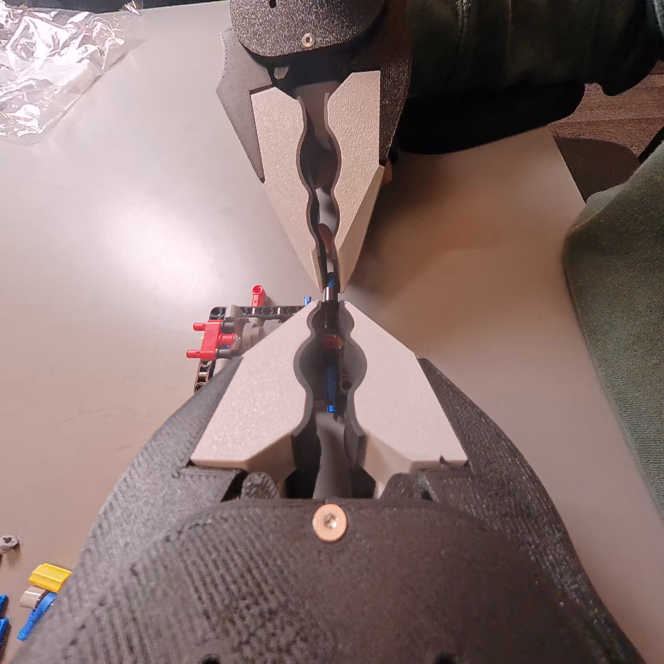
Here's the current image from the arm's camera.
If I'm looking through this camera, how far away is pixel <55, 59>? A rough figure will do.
13 inches
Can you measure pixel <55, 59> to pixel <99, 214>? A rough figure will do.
11 inches
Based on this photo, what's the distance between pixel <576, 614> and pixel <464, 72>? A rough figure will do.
12 inches
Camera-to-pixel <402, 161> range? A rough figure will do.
9 inches
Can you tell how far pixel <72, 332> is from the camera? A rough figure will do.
7 inches
